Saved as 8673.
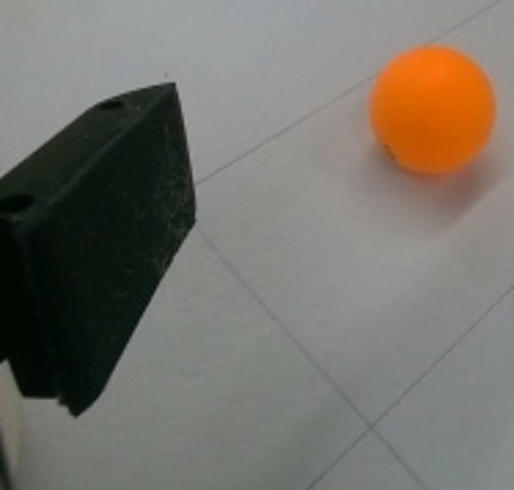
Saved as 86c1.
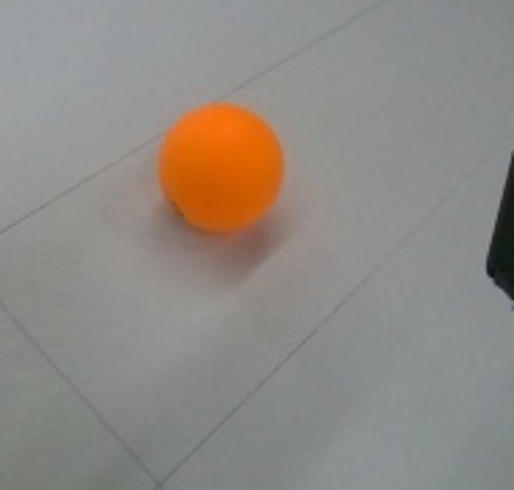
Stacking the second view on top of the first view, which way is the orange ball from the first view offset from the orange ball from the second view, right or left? right
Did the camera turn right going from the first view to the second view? yes
